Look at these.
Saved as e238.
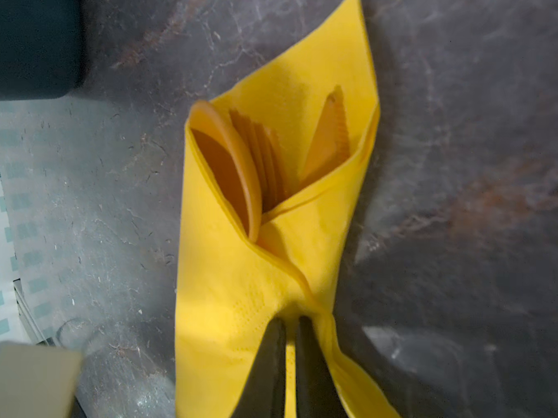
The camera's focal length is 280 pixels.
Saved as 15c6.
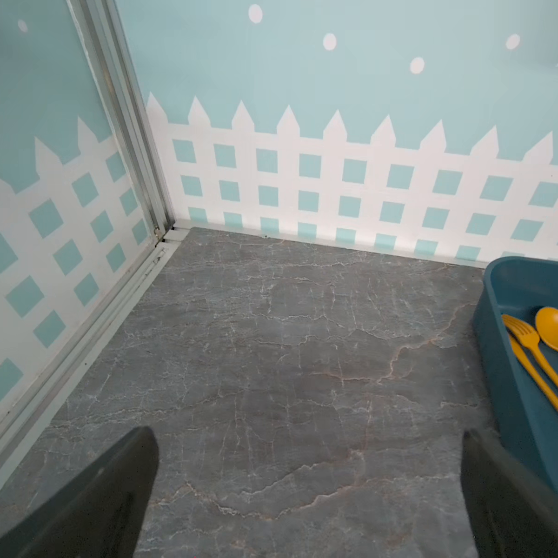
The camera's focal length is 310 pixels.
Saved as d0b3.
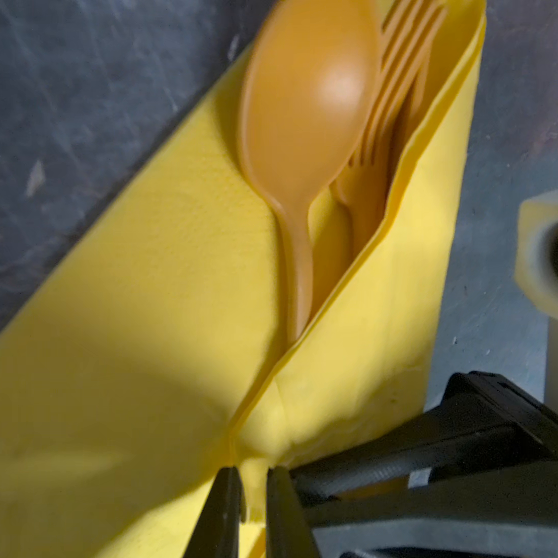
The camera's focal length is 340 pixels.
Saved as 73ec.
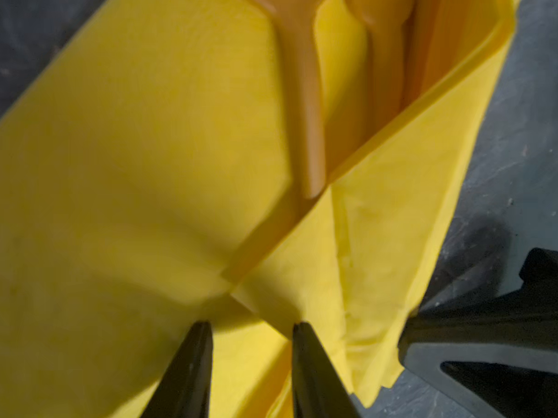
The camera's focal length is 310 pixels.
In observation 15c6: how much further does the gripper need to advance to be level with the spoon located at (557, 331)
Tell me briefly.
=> 8.0 inches or so.
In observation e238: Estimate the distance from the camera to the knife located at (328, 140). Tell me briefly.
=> Maybe 3.0 inches.
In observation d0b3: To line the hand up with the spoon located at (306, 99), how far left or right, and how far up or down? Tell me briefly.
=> Translate 0.5 inches to the right and 3.5 inches up.
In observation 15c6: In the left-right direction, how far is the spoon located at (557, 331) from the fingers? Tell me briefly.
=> Estimate: 10.6 inches to the right.
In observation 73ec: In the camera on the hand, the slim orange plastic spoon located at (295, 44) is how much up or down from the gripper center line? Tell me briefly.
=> Target offset 3.1 inches up.
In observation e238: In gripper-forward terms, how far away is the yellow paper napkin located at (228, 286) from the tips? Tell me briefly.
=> 0.4 inches from the fingertips.
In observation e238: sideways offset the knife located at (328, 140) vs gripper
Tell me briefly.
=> Around 0.5 inches to the right.
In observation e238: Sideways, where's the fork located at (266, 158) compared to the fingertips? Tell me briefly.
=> It's 0.3 inches to the left.
